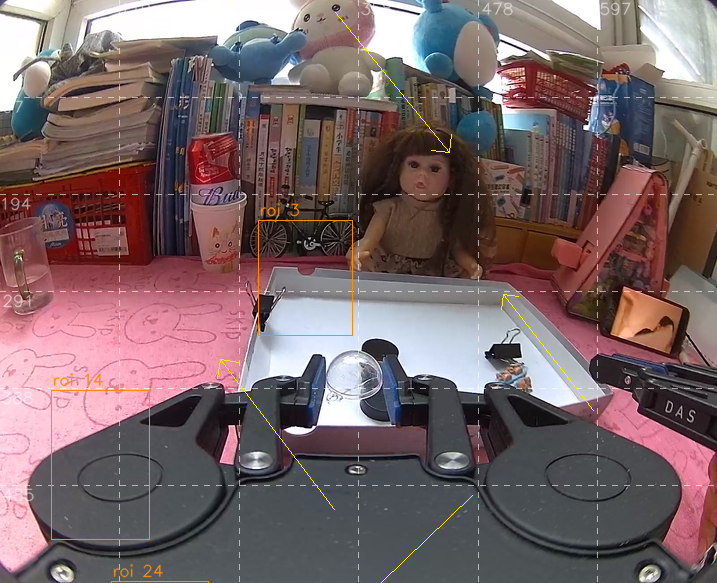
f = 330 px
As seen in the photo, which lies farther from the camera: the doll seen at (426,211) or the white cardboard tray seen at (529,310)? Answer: The doll.
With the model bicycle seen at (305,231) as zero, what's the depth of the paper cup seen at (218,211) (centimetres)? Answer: -12.8 centimetres.
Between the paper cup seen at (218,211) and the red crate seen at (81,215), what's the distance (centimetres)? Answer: 24.8 centimetres.
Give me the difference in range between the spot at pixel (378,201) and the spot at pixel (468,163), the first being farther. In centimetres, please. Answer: 6.3 centimetres.
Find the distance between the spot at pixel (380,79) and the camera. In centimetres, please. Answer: 50.5 centimetres.
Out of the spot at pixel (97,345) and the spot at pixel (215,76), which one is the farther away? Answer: The spot at pixel (215,76).
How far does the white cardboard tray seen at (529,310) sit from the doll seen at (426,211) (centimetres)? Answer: 18.5 centimetres.
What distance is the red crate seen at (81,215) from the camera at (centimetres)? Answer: 37.2 centimetres.
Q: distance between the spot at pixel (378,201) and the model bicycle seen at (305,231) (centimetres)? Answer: 12.6 centimetres.
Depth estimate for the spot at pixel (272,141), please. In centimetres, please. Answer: 45.9 centimetres.
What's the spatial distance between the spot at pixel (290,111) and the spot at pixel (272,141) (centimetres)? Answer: 5.2 centimetres.
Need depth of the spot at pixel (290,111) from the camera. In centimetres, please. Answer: 44.3 centimetres.
